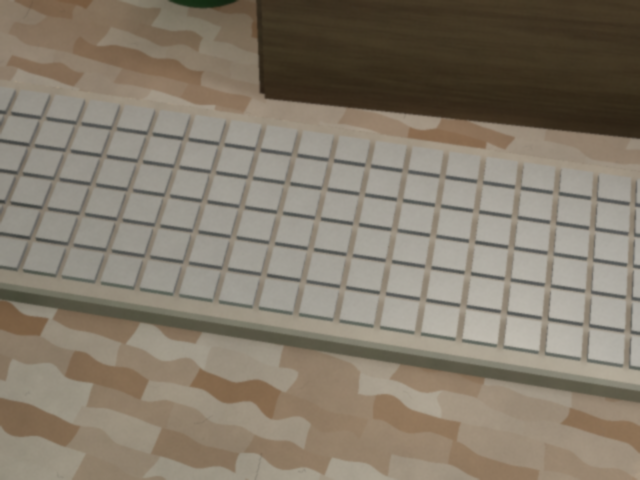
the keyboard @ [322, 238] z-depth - 23.7 in
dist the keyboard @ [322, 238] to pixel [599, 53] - 6.6 in
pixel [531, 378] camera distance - 22.3 in
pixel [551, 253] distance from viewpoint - 23.7 in
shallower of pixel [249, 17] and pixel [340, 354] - pixel [340, 354]
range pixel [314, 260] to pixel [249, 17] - 7.4 in
